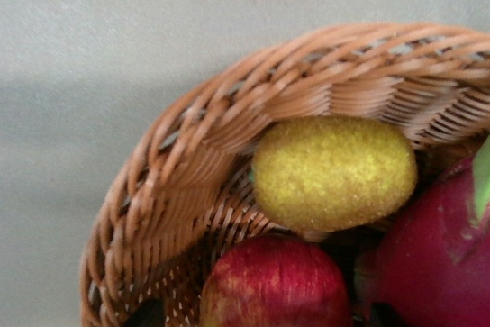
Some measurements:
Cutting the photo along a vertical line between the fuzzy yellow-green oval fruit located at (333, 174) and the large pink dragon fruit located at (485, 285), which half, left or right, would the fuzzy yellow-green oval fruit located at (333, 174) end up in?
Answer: left
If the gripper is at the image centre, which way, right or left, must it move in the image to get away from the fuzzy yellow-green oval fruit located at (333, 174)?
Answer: left
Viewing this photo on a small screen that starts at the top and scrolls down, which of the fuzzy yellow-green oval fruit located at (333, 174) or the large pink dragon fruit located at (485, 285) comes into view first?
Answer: the fuzzy yellow-green oval fruit
